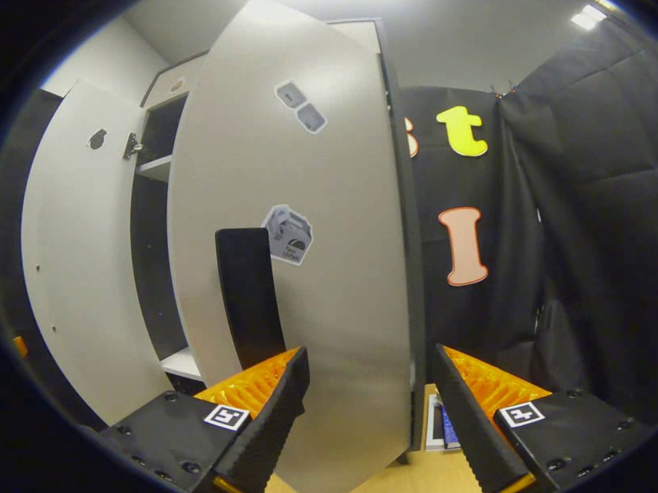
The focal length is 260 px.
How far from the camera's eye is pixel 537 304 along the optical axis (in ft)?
2.45

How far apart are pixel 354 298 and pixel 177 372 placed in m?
0.41

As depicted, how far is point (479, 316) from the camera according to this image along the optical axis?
83.1cm

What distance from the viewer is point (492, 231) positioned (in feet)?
2.77

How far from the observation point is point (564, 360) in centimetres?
56.3

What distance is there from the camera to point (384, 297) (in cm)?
30.0

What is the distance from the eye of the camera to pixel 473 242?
2.785 ft

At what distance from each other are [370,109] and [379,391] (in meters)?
0.45

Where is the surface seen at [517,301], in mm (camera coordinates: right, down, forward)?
(732, 257, 792)

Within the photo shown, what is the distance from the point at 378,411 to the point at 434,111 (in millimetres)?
1192

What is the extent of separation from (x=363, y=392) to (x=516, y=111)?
1280 millimetres

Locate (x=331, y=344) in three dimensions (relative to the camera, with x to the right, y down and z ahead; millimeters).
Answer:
(0, 139, 302)

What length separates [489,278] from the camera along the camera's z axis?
2.742 ft

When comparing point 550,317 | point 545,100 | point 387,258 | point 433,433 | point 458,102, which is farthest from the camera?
point 458,102

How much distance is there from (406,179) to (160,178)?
1.676 ft

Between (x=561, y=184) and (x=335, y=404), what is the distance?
38.32 inches

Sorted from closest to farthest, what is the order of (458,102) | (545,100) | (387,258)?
(387,258), (545,100), (458,102)

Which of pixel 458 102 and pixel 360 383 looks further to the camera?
pixel 458 102

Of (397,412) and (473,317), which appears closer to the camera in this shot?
(397,412)

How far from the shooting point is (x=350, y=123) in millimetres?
304

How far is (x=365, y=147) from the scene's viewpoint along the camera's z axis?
0.30 metres

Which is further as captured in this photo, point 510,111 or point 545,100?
point 510,111

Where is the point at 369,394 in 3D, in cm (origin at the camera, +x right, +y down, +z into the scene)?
(4.7, 23.7, 30.2)
